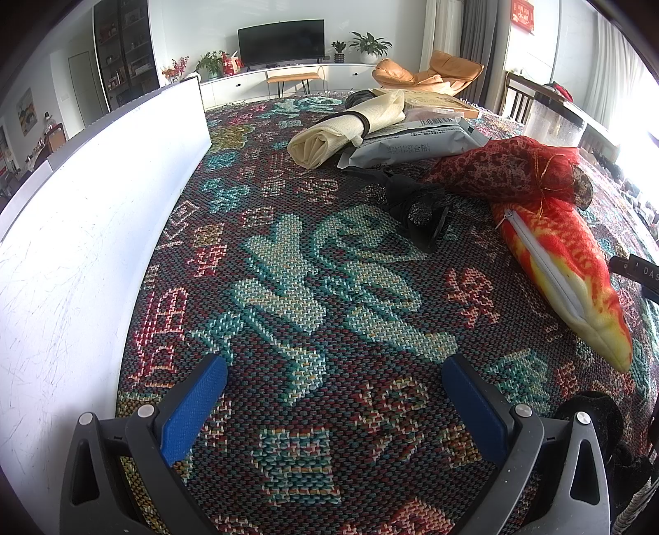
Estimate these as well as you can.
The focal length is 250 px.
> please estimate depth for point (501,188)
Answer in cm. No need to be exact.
It's roughly 14 cm from the lens.
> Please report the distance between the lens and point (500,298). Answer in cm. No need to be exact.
The camera is 13 cm from point (500,298).
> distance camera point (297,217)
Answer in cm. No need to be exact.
Maybe 17 cm.
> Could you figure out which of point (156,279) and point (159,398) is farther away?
It would be point (156,279).
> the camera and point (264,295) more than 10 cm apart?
yep
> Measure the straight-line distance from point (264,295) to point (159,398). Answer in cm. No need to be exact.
That's roughly 8 cm.
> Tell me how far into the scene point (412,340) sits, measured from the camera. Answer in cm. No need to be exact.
Roughly 12 cm.
